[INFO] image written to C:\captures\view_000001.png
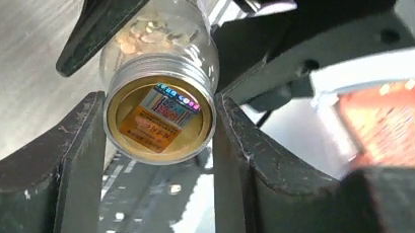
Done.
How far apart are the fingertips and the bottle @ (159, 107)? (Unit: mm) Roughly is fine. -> About 14mm.
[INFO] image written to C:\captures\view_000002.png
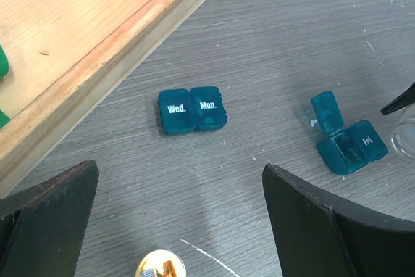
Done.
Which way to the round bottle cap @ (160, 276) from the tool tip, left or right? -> Left.
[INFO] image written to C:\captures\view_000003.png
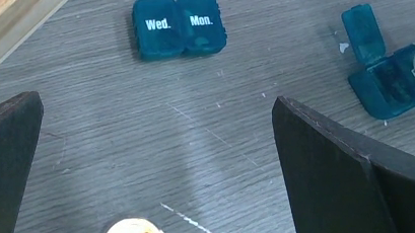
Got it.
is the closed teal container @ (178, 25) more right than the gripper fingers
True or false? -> True.
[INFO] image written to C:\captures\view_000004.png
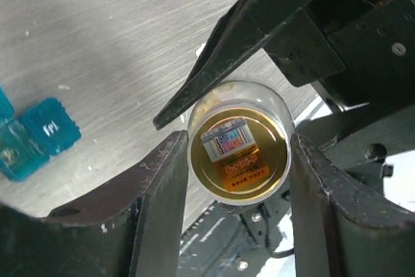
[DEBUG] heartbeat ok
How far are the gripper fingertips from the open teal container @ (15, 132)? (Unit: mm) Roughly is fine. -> About 192mm.
